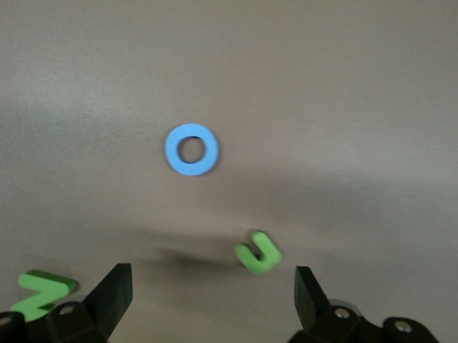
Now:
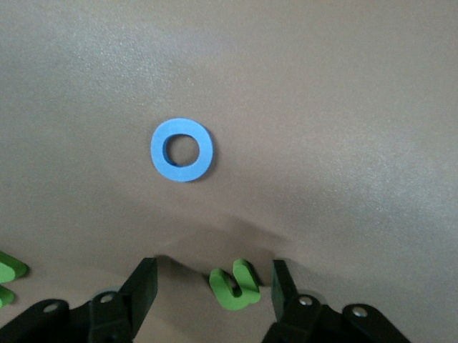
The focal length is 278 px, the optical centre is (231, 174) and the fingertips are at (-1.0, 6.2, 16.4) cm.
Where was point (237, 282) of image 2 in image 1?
[259, 248]
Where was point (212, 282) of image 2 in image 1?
[237, 252]
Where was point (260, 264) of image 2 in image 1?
[277, 234]
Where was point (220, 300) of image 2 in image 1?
[247, 266]
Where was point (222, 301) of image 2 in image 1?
[248, 266]
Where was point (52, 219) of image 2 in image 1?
[87, 232]
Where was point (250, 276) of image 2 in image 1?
[269, 240]
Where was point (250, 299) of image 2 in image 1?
[274, 260]
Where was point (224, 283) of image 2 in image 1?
[247, 251]
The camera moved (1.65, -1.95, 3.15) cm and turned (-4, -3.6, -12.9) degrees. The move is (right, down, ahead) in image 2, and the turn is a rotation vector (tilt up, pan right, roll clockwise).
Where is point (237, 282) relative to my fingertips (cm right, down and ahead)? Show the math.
Same point in image 1: (259, 248)
Lens distortion: small
Without the rotation = (259, 248) rotated by (4, 3.6, 12.9) degrees = (261, 234)
Shift in y = 234 - 282 = -48 px
Pixels from centre = 234 - 174 = 60 px
Depth = (focal length · move down - pixels from centre · move ahead) / shift = (278 · (-1.95) - 60 · 3.15) / (-48) = (-542.1 - 189) / (-48) = -731.1 / (-48) = 15.2 cm
Right of the camera = (x - centre x) · depth / focal length = (237 - 231) · 15.2 / 278 = 0.3 cm
Down from the camera = (y - centre y) · depth / focal length = (282 - 174) · 15.2 / 278 = 5.9 cm
Offset = (right, down, depth) - fingertips = (0.3, 5.9, 15.2) - (-1.0, 6.2, 16.4) = (1.3, -0.3, -1.2) cm
Between the fingers? yes
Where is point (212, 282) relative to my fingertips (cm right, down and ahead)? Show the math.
Same point in image 1: (237, 252)
Lens distortion: small
Without the rotation = (237, 252) rotated by (4, 3.6, 12.9) degrees = (239, 233)
Shift in y = 233 - 282 = -49 px
Pixels from centre = 233 - 174 = 59 px
Depth = (focal length · move down - pixels from centre · move ahead) / shift = (278 · (-1.95) - 59 · 3.15) / (-49) = (-542.1 - 185.85) / (-49) = -727.95 / (-49) = 14.9 cm
Right of the camera = (x - centre x) · depth / focal length = (212 - 231) · 14.9 / 278 = -1.0 cm
Down from the camera = (y - centre y) · depth / focal length = (282 - 174) · 14.9 / 278 = 5.8 cm
Offset = (right, down, depth) - fingertips = (-1.0, 5.8, 14.9) - (-1.0, 6.2, 16.4) = (0.0, -0.4, -1.5) cm
Between the fingers? yes
